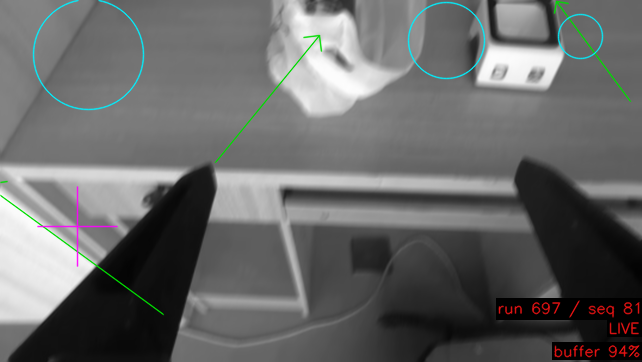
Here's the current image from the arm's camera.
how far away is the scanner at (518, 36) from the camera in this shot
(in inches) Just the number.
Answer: 18.9
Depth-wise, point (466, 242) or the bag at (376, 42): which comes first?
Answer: bag at (376, 42)
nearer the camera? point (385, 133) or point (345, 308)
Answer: point (385, 133)
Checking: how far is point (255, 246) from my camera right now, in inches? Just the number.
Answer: 40.3
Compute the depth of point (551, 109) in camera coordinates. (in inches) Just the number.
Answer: 19.3
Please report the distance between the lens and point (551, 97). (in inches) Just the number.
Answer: 19.8
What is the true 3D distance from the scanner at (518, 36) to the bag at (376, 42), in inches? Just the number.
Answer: 7.0
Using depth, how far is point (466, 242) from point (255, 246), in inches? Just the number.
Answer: 23.9
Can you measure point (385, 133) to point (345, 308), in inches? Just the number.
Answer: 27.3
